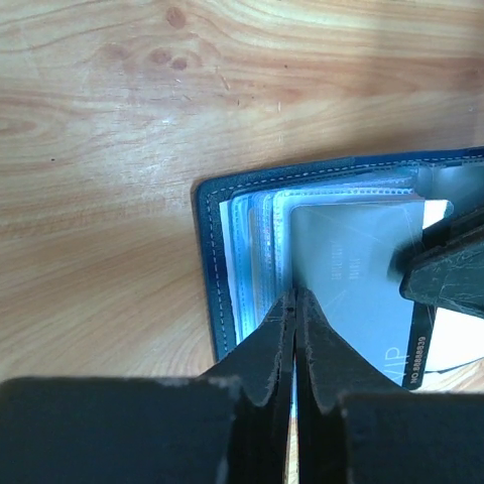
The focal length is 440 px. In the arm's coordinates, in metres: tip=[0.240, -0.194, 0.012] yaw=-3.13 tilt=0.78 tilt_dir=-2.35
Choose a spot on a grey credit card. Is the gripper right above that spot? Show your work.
Grey credit card: at (350, 237)
Spot straight below the gripper: (267, 279)
Gap right in the picture: about 0.018 m
Gap up in the picture: about 0.021 m
Picture right, in the arm's axes = (cos(yaw), sin(yaw)) = (cos(-3.13), sin(-3.13)) = (-1.000, -0.012)
Picture up, in the arm's axes = (-sin(yaw), cos(yaw)) = (0.012, -1.000)
Move = gap right * picture right + gap up * picture up = 0.018 * (-1.000, -0.012) + 0.021 * (0.012, -1.000) = (-0.018, -0.021) m
New position = tip + move = (0.240, -0.194) + (-0.018, -0.021) = (0.222, -0.215) m
Length of the move = sqrt((-0.018)^2 + (-0.021)^2) = 0.028 m
Lined up (within 0.02 m)? 0.028 >= 0.02, so no
